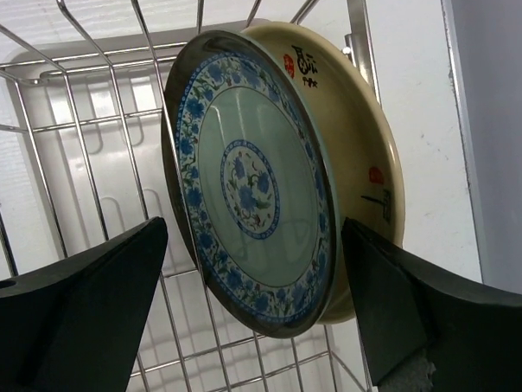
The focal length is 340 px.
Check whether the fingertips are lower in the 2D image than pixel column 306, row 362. no
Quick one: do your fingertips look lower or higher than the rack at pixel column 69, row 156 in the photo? lower
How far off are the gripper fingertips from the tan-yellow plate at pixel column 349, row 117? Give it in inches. 2.4
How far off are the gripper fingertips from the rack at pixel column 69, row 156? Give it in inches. 6.6
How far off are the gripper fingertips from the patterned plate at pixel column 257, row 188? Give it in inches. 1.2
